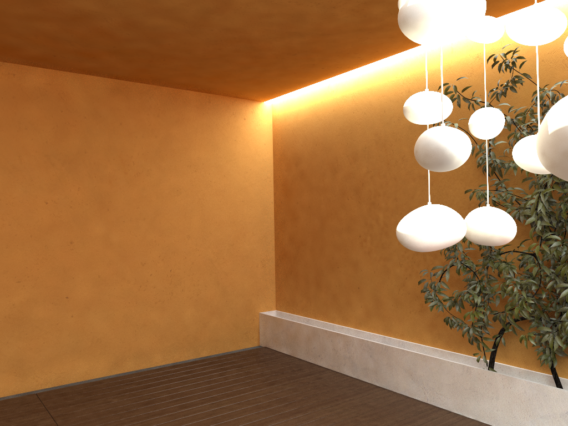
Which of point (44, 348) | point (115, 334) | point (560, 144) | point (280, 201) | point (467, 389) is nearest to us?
point (560, 144)

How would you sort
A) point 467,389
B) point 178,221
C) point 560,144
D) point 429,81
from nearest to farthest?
point 560,144
point 467,389
point 429,81
point 178,221

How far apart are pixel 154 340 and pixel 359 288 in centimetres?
223

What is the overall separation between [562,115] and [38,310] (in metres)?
4.91

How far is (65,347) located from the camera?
4692mm

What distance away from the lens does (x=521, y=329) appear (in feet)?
11.6

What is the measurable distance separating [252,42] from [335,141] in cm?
159

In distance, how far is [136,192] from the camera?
514 centimetres

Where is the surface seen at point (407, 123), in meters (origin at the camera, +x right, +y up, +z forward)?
(1.12, 0.81, 4.48)

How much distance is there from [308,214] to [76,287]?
2.54 m

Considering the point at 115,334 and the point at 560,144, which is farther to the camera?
the point at 115,334

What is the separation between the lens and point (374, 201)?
481cm

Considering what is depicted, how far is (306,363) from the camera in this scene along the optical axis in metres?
5.20

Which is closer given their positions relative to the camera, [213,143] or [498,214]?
[498,214]

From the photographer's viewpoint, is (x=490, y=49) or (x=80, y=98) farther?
(x=80, y=98)

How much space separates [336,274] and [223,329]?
151 cm

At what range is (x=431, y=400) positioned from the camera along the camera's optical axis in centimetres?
399

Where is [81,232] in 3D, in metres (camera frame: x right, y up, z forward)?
(-1.98, -0.19, 4.81)

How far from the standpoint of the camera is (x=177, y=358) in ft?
17.6

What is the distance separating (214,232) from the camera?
5.68m

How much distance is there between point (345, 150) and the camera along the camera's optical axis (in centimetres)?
513

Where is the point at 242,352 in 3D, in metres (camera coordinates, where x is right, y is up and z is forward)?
(-0.48, -1.61, 5.66)

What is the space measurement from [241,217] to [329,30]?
2.67 meters
